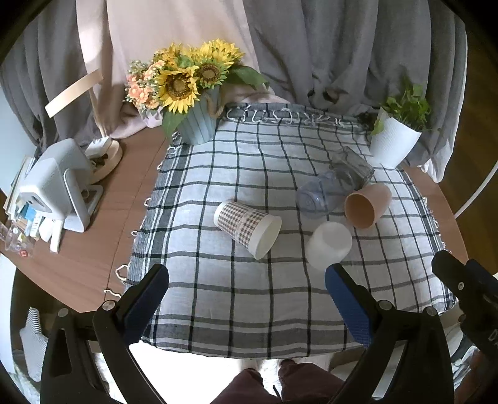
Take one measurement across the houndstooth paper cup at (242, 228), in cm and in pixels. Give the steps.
Physical size ≈ 5.7 cm
Endpoints: (234, 239), (258, 210)
Size in the image = √((258 - 234)² + (239 - 210)²) = 38 px
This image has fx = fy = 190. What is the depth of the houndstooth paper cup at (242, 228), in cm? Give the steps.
Distance = focal length × physical size / size in the image = 190 × 5.7 / 38 = 28.5 cm
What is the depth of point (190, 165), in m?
0.432
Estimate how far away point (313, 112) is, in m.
0.522
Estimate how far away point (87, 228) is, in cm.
33.9
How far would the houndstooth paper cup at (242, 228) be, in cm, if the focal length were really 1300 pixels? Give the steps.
Distance = focal length × physical size / size in the image = 1300 × 5.7 / 38 = 195.0 cm
